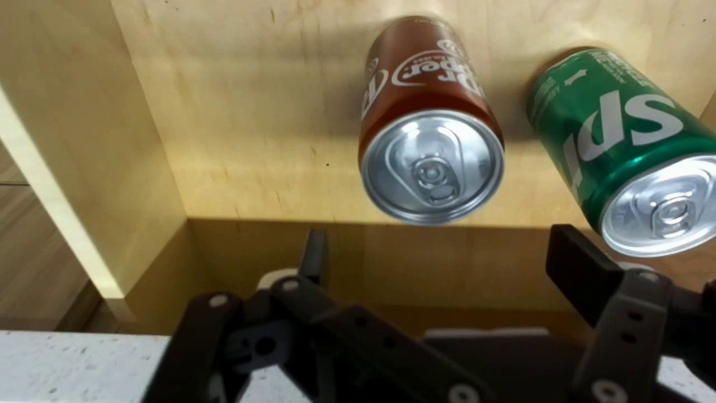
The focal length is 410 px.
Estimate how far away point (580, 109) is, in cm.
19.0
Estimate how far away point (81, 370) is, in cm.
19.8
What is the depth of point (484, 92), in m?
0.24
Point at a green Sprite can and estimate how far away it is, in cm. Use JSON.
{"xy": [630, 147], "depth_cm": 16.0}
